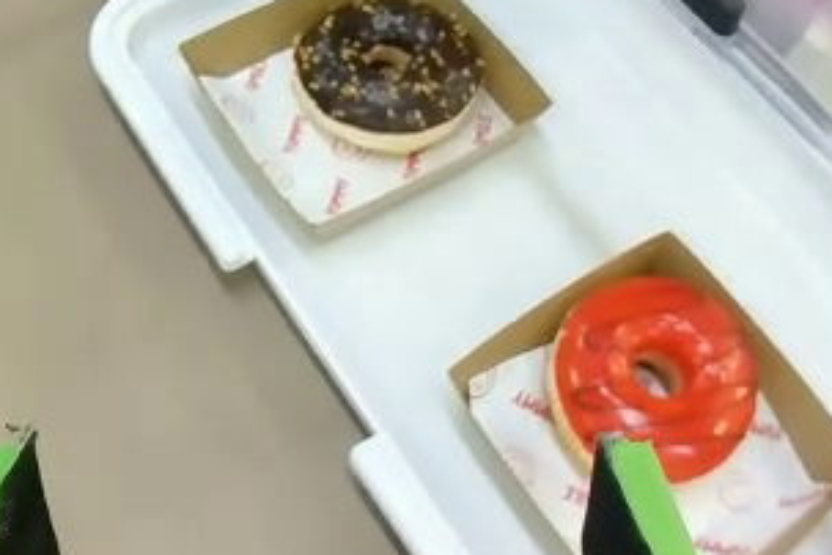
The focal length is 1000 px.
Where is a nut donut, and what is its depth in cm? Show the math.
Location: (391, 72)
Edge pixels: (295, 74), (481, 74)
Size in pixels = 481 - 295 = 186 px
Physical size ≈ 9.3 cm
Distance from the camera = focal length × physical size / size in pixels = 1000 × 9.3 / 186 = 50.0 cm
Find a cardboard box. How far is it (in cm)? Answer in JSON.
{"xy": [361, 182], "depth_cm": 48.3}
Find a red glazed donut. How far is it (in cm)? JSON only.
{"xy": [660, 325], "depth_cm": 40.2}
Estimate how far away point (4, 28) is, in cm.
55.3
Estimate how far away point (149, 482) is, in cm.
41.0
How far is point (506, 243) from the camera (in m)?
0.469
